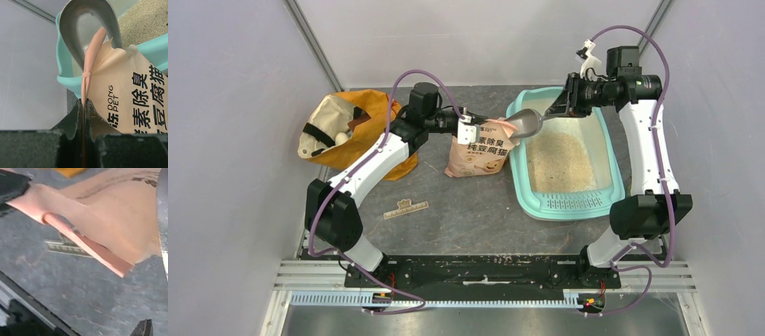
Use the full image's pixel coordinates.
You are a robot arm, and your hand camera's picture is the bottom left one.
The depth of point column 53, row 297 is 74.9cm.
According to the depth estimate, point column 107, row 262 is 23.5cm from the camera.
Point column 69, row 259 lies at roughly 70.3cm from the camera.
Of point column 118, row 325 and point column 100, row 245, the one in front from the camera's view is point column 100, row 245.
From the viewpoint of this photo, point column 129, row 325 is 59.5cm away.
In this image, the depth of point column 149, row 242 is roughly 25.5cm.
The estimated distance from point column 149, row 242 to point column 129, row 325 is 36.3cm.
